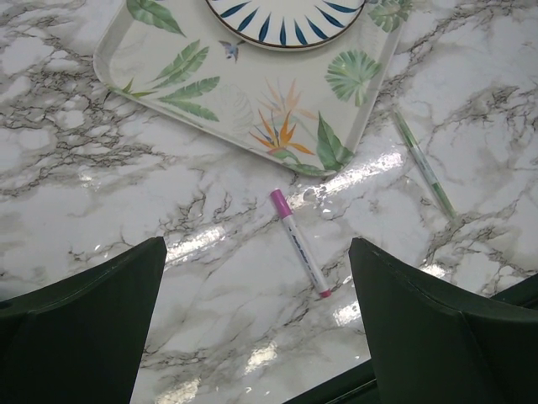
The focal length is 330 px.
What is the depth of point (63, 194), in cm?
34.2
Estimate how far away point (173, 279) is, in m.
0.335
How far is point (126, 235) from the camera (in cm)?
33.9
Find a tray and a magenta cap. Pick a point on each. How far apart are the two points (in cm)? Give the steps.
Tray: pixel (296, 108), depth ≈ 37.6 cm
Magenta cap: pixel (279, 201), depth ≈ 35.2 cm
Difference in the image plane ≈ 10.8 cm
Depth difference = 37.6 − 35.2 = 2.4 cm
Distance = √(difference in the image plane² + depth difference²) = √(10.8² + 2.4²) = 11.1 cm
